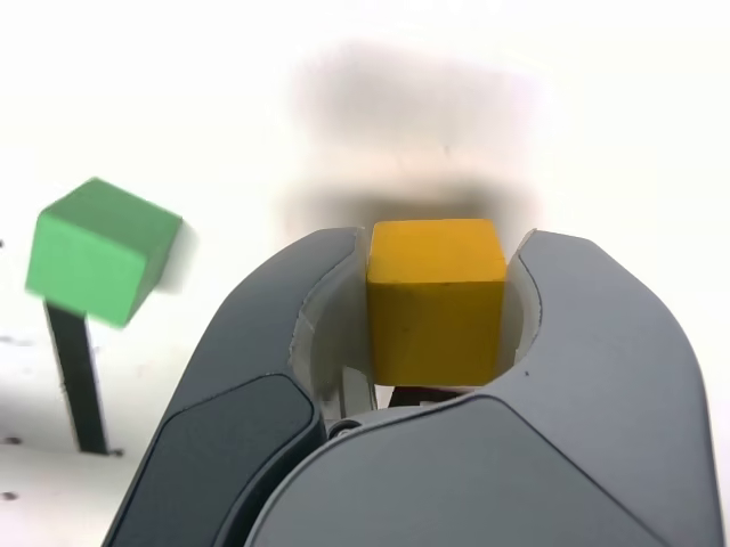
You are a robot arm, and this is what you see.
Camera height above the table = 18.5 cm.
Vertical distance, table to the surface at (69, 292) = 4.0 cm.
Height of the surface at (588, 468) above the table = 15.2 cm.
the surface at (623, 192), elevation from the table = 0.0 cm.
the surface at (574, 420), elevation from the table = 14.5 cm.
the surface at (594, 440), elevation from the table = 14.9 cm.
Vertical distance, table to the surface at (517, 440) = 14.8 cm.
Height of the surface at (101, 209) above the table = 2.1 cm.
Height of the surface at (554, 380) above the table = 13.8 cm.
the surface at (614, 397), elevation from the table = 14.2 cm.
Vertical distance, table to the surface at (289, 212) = 0.0 cm.
